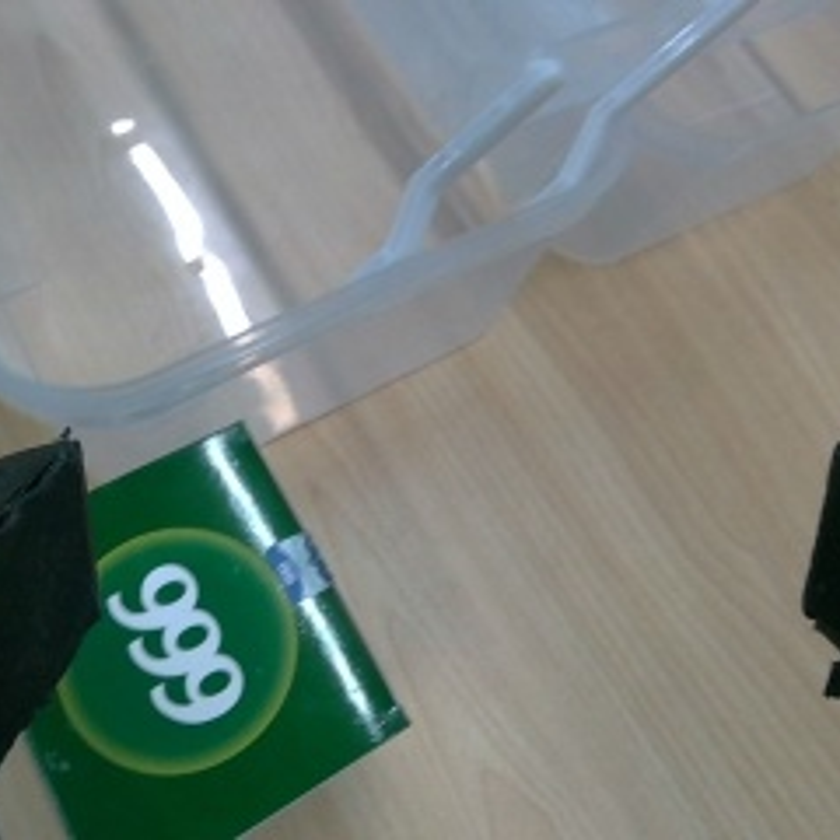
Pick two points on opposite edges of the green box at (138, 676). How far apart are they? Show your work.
True size ~ 7.2 cm
Edge pixels: (33, 733), (327, 576)
Apparent size = sqrt((327 - 33)**2 + (733 - 576)**2) = 333 px
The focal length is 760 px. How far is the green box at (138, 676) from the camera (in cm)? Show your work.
Depth = focal length * true size / apparent size = 760 * 7.2 / 333 = 16.4 cm
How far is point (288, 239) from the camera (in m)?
0.300
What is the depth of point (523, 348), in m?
0.300
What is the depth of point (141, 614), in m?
0.174
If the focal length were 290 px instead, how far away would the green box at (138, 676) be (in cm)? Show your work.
Depth = focal length * true size / apparent size = 290 * 7.2 / 333 = 6.3 cm
